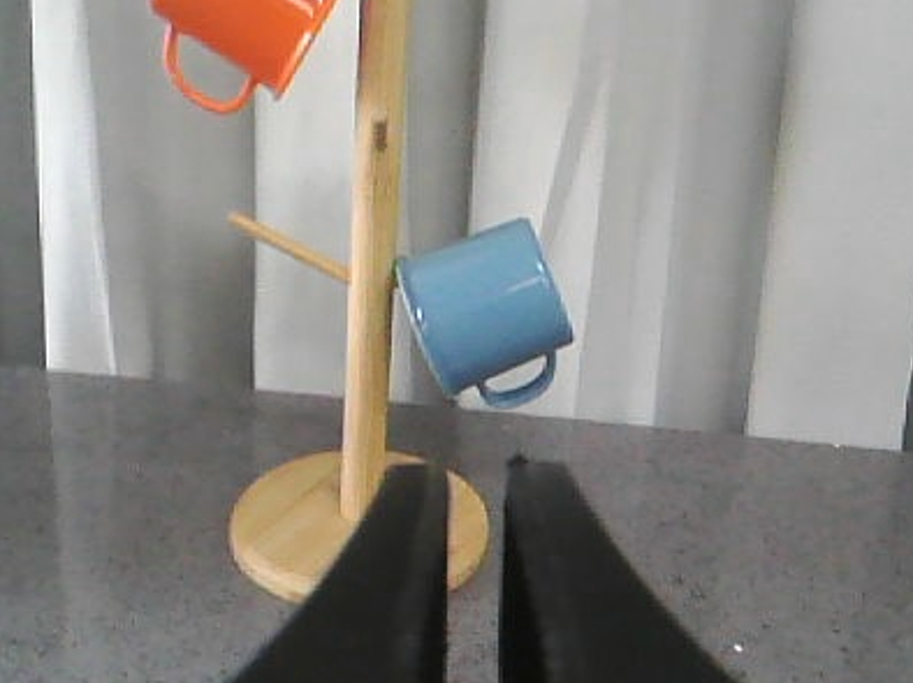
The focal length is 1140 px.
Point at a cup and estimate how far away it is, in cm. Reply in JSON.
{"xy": [483, 297], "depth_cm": 52.1}
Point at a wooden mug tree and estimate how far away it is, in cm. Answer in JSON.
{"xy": [297, 515], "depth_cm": 58.1}
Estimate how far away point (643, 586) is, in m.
0.089
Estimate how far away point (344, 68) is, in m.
0.643
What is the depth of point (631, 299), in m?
0.698
